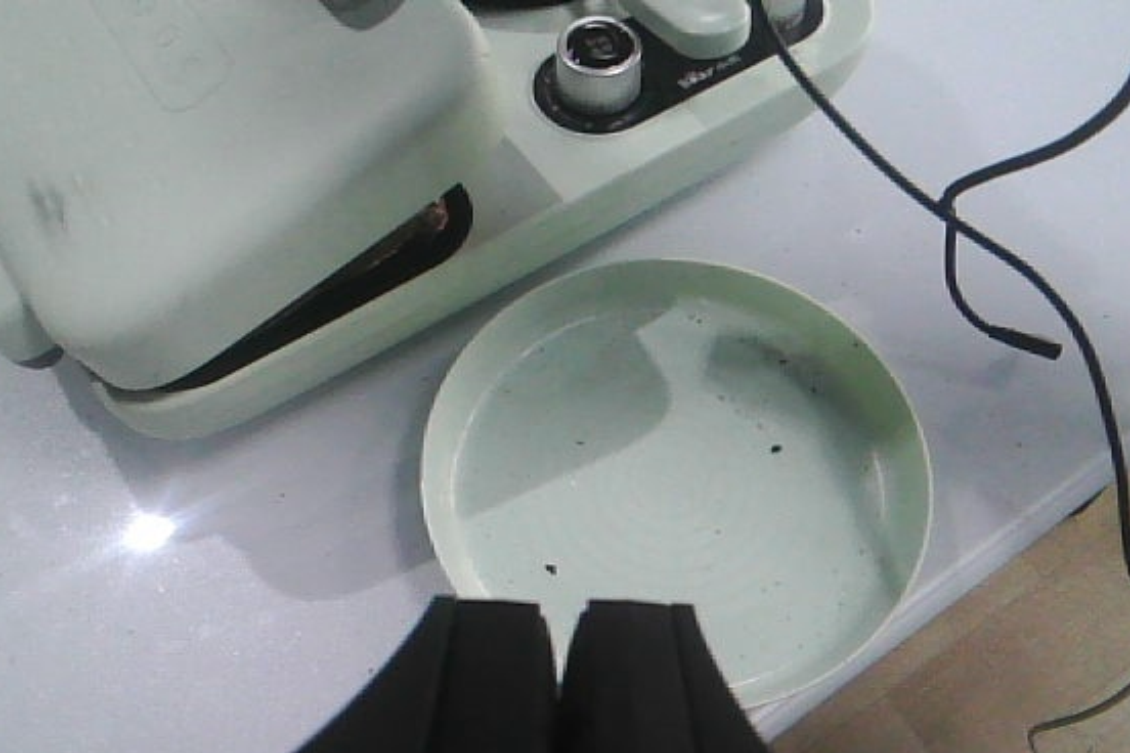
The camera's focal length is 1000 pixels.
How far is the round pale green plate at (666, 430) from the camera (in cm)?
36.1
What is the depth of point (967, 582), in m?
0.36
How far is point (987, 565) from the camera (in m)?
0.37
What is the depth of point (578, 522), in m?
0.37
